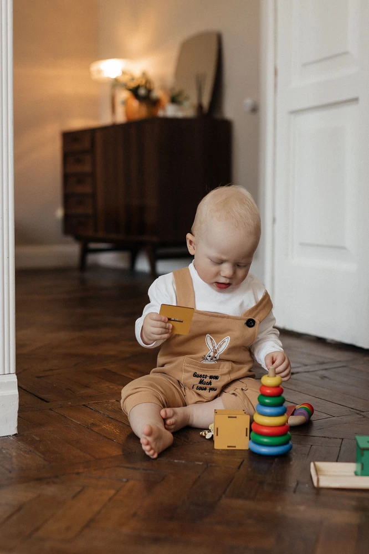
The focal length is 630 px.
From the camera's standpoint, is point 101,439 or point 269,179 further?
point 269,179

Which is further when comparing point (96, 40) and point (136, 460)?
point (96, 40)

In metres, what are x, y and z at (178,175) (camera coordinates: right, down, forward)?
(-0.04, -0.64, 3.98)

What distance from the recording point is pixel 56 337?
93.7 inches

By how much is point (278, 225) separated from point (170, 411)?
4.62 ft

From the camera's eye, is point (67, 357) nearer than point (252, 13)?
Yes

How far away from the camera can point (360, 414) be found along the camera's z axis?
1.44 m

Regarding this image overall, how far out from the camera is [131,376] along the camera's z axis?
5.86 ft

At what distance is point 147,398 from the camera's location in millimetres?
1285

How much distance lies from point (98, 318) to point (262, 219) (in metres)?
1.09

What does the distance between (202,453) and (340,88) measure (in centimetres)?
153

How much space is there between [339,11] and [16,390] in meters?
1.74

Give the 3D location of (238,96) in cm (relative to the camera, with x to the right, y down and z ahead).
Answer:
(33, -112, 389)

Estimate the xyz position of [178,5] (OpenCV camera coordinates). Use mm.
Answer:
(-45, -1910, 4418)

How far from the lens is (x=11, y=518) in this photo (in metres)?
0.91

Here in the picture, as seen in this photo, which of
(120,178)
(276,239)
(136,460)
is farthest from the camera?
(120,178)

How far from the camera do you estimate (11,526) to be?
0.89 metres

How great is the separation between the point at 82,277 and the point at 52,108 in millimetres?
1732

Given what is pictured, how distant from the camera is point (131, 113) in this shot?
14.6 ft

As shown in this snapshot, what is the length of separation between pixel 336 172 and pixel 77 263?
3681 millimetres

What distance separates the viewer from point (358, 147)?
2154 millimetres

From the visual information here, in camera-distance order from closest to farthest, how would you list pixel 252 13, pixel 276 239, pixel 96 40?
1. pixel 276 239
2. pixel 252 13
3. pixel 96 40

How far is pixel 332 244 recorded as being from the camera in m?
2.28
